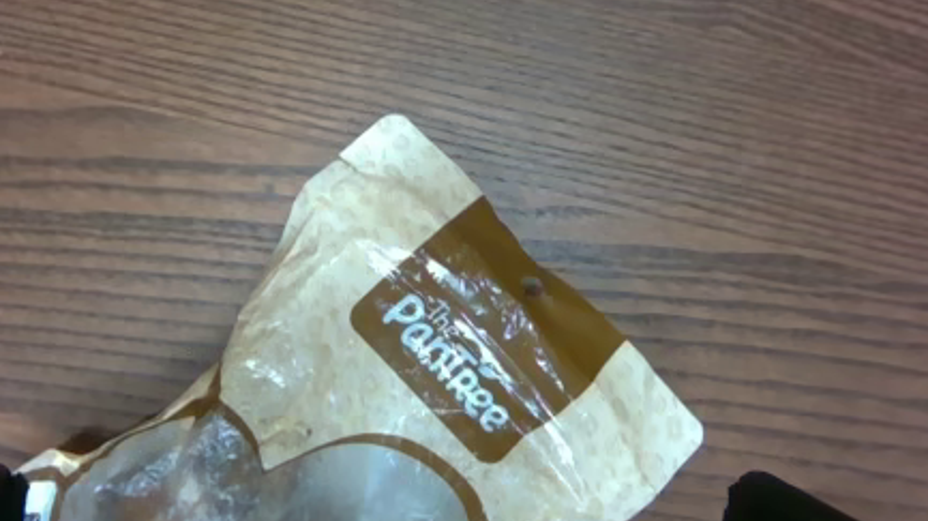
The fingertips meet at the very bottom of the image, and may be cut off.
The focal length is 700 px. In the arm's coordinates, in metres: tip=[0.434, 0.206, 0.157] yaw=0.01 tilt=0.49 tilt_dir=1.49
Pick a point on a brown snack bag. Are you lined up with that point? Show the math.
Brown snack bag: pixel (429, 427)
Where the gripper would land: (375, 381)
Error right in the image: about 0.018 m
Error up in the image: about -0.015 m
Image right, in the arm's axes = (cos(yaw), sin(yaw)) = (cos(0.01), sin(0.01)) = (1.000, 0.010)
Image up, in the arm's axes = (-sin(yaw), cos(yaw)) = (-0.010, 1.000)
Move = error right * image right + error up * image up = 0.018 * (1.000, 0.010) + (-0.015) * (-0.010, 1.000) = (0.018, -0.015) m
Goal = tip + move = (0.434, 0.206) + (0.018, -0.015) = (0.452, 0.191) m
Distance to move = sqrt(0.018^2 + (-0.015)^2) = 0.023 m
Lined up (within 0.02 m)? 0.023 >= 0.02, so no
